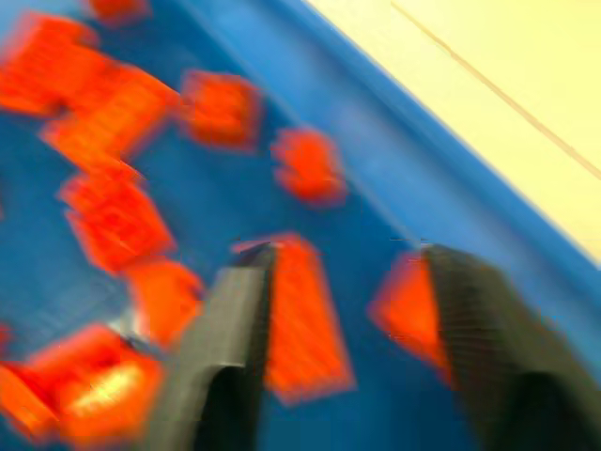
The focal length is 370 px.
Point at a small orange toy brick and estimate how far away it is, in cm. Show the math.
Pixel: (222, 103)
Edges: (183, 106), (259, 113)
Apparent size = √((259 - 183)² + (113 - 106)²) = 76 px
Physical size ≈ 4.0 cm
Distance = focal length · physical size / apparent size = 370 · 4.0 / 76 = 19.5 cm
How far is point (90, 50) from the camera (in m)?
0.201
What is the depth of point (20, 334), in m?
0.152
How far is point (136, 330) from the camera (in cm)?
15.3
